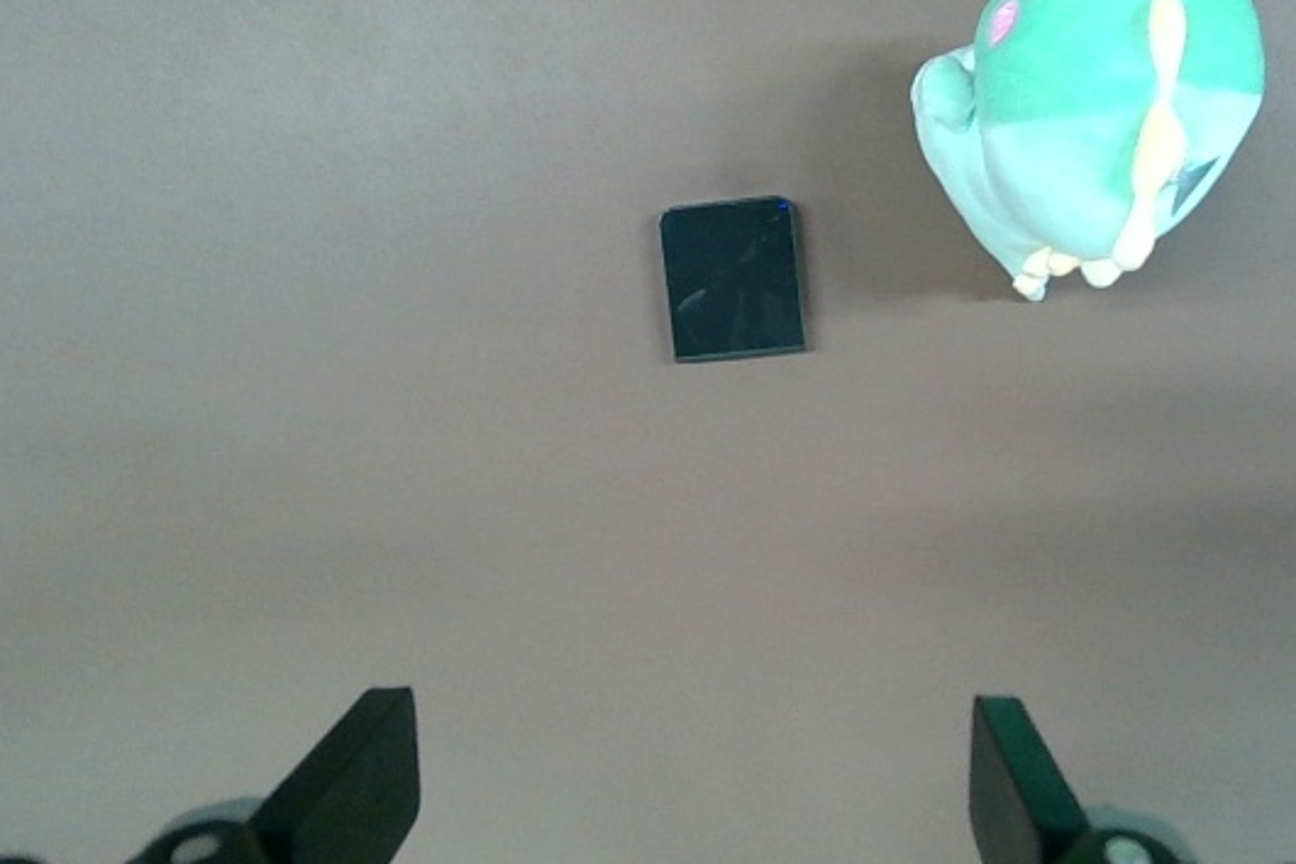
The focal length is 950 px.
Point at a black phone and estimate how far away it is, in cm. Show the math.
Pixel: (728, 250)
Edges: (726, 203), (742, 358)
Apparent size = √((742 − 726)² + (358 − 203)²) = 156 px
Actual size ≈ 8.4 cm
Depth = focal length × actual size / apparent size = 950 × 8.4 / 156 = 51.2 cm
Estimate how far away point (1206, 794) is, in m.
0.568
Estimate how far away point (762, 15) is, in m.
0.494
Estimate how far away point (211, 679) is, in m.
0.573
